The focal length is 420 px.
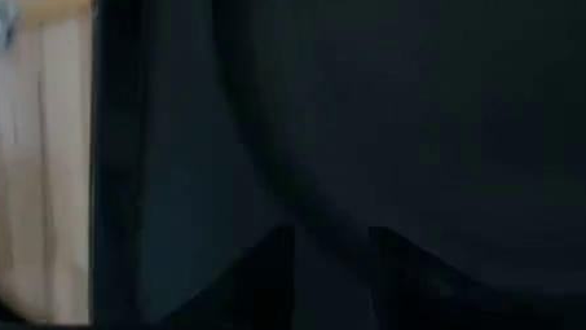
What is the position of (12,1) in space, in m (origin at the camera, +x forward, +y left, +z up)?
(0.312, 0.208, 0.121)

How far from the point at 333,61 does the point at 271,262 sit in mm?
140

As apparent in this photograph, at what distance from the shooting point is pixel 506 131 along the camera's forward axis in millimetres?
173

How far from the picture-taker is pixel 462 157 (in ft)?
0.606

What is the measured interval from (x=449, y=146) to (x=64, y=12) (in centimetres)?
26.9

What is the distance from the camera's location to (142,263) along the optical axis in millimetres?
312

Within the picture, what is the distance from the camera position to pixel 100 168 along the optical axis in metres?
0.277

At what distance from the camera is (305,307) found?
0.822 ft

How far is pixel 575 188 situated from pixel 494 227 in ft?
0.117

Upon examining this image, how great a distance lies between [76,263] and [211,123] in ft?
0.681

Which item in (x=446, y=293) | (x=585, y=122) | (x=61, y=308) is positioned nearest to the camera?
(x=446, y=293)

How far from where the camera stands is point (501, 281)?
0.191 m

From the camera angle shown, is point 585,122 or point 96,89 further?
point 96,89

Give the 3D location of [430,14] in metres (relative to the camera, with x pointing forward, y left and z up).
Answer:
(0.177, -0.058, 0.063)

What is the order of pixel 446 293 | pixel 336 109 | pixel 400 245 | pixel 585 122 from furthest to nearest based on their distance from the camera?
pixel 336 109
pixel 585 122
pixel 400 245
pixel 446 293

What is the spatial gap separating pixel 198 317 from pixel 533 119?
16.0cm

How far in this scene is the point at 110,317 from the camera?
31.5 centimetres

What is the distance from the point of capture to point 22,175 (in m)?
0.361

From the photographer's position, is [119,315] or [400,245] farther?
[119,315]

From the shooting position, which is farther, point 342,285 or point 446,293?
point 342,285

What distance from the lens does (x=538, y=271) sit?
182mm

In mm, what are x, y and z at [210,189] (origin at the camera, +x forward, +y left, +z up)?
(264, 52, -16)

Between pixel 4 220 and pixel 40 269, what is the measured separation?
5.9 cm
